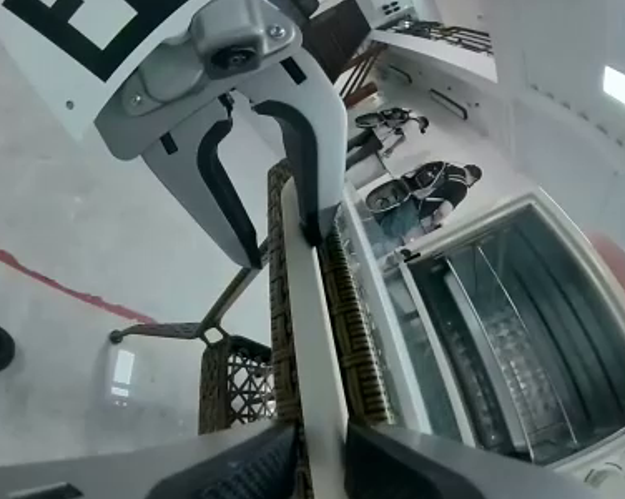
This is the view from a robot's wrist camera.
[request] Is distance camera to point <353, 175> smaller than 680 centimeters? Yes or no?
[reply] Yes.
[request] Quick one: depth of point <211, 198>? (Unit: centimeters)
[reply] 14.3 centimeters.
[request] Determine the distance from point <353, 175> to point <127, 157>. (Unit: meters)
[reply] 4.696 meters.
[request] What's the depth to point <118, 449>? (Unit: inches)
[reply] 15.3 inches.
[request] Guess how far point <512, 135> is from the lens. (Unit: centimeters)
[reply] 276.0 centimeters.
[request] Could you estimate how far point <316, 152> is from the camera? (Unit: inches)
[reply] 5.8 inches.
